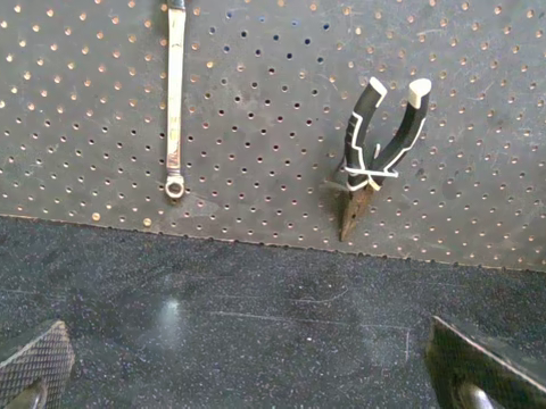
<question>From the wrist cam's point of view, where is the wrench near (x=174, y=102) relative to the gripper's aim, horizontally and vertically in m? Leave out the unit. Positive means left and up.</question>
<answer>[0.072, 0.011]</answer>
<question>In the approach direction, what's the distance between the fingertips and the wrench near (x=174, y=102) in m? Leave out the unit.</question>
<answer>0.250</answer>
